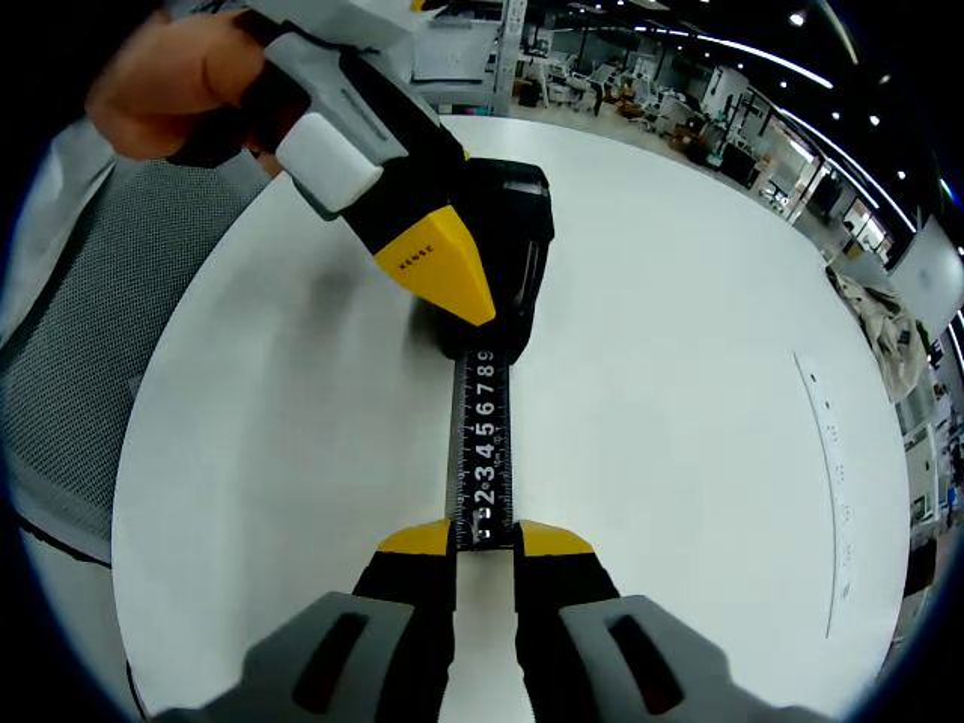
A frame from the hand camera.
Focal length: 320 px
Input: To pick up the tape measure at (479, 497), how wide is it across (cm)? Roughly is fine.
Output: 2 centimeters
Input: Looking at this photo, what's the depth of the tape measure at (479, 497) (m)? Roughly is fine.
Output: 0.12 meters
